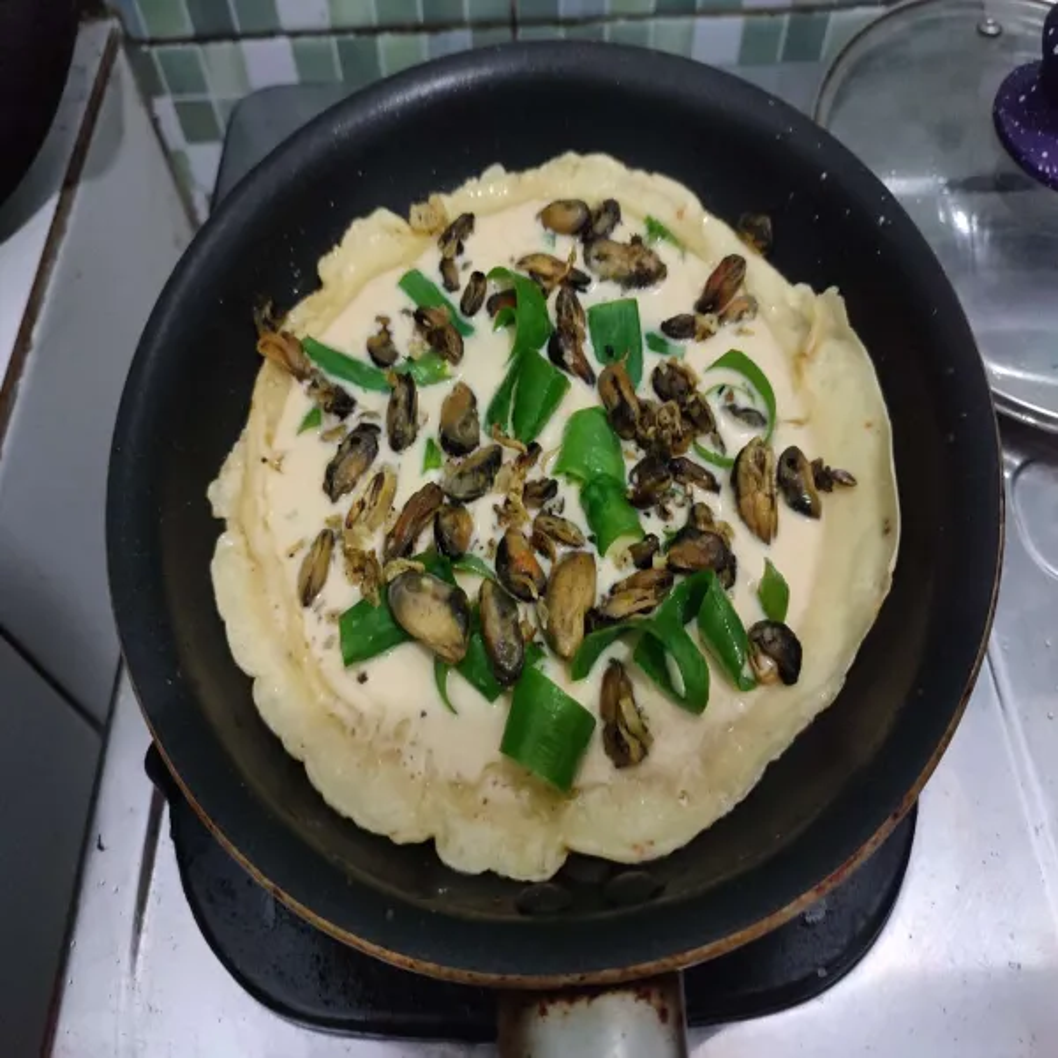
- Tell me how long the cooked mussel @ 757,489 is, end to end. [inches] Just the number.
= 1.2
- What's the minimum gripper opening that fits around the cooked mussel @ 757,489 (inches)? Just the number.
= 0.4
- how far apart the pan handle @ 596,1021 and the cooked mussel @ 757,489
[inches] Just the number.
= 6.3
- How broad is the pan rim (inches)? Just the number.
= 9.3
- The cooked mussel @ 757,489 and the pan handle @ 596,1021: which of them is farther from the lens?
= cooked mussel
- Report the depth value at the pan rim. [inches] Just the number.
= 16.9
